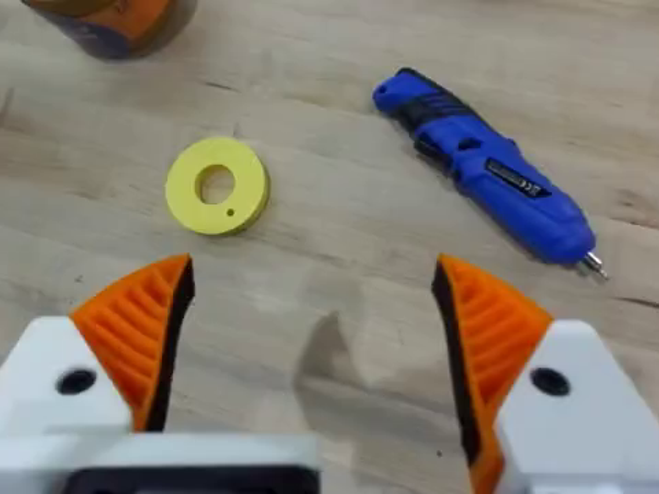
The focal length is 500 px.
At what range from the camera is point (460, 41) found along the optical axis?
45.4 centimetres

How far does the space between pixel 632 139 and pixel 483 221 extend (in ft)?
0.45

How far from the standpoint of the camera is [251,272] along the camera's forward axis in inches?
16.85

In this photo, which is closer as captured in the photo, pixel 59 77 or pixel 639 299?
pixel 639 299

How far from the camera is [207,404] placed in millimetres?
408

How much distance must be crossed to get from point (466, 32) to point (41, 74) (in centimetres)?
41.7

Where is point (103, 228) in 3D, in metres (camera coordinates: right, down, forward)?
(-0.208, -0.017, 0.449)

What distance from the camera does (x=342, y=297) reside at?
417 mm

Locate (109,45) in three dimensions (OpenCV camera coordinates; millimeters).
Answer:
(-208, -190, 458)

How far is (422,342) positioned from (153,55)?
371mm

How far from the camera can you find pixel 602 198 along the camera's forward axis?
41.4cm

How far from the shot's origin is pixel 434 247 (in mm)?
418

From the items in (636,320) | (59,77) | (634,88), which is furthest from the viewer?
(59,77)

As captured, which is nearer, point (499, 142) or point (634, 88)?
point (499, 142)

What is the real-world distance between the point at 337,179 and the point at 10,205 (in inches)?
12.38

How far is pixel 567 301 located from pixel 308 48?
313 mm

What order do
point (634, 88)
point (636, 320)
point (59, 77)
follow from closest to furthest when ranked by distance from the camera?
point (636, 320)
point (634, 88)
point (59, 77)

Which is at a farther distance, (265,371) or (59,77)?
(59,77)

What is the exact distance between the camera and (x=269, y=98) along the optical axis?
460mm

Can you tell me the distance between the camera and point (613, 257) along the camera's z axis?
1.325 feet

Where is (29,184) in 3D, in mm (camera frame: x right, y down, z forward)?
(-289, -60, 466)

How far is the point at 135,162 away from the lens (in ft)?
1.51

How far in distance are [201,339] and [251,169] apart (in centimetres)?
15.2
